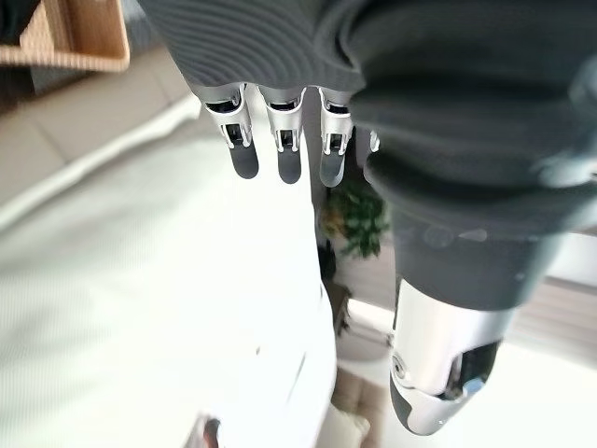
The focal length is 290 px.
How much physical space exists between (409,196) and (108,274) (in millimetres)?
390

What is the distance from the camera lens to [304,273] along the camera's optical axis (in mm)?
883

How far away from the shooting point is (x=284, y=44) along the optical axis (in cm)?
6.5

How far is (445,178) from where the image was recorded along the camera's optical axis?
5.5cm

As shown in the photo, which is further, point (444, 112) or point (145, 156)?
point (145, 156)

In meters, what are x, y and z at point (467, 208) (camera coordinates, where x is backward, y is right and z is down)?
(-0.053, 0.028, -0.006)

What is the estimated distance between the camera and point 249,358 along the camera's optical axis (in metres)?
0.624

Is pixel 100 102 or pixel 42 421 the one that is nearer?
pixel 42 421

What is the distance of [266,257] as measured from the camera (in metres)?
0.607

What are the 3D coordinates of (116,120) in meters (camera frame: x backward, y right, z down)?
(-0.474, -0.308, -0.192)

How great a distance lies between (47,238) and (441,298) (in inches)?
17.54

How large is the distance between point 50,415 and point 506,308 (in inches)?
16.26

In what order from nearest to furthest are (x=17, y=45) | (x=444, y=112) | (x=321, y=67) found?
(x=444, y=112) → (x=321, y=67) → (x=17, y=45)

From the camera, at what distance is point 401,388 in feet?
0.275

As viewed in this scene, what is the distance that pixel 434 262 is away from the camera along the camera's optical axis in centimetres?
6.2

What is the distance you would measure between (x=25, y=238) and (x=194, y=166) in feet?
0.759

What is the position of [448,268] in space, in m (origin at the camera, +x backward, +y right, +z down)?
(-0.061, 0.029, 0.006)

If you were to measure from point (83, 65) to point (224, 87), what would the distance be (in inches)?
17.89

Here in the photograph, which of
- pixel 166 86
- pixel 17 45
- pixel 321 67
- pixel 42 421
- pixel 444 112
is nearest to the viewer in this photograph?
pixel 444 112

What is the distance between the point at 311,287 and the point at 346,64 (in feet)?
3.103

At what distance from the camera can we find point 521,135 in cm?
4.6

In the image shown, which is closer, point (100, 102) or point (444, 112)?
point (444, 112)

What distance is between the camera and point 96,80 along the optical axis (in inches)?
18.12
